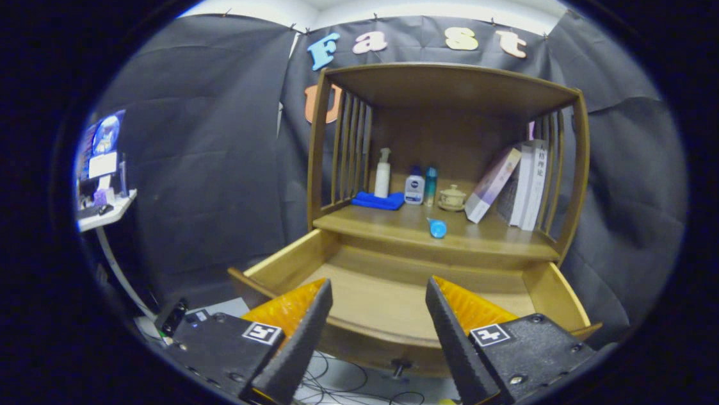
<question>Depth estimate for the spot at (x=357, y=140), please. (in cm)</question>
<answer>about 64.9 cm</answer>
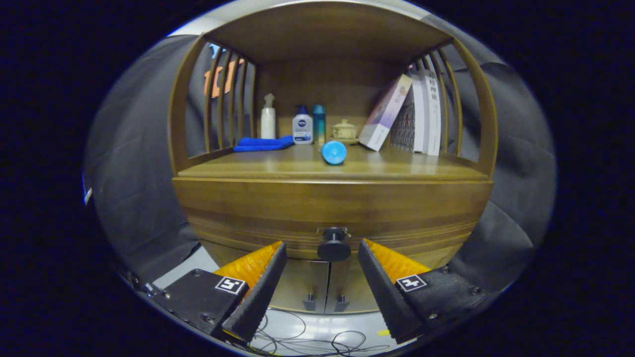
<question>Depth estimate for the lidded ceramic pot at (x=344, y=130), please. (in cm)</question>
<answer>about 40.2 cm</answer>
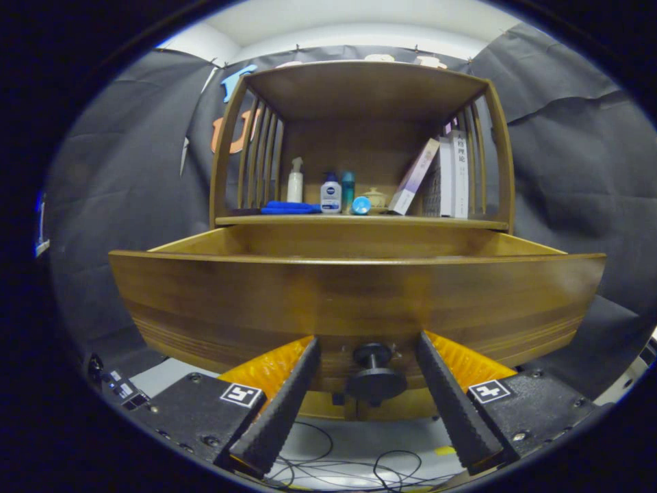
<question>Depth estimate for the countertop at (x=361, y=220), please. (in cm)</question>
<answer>about 34.1 cm</answer>
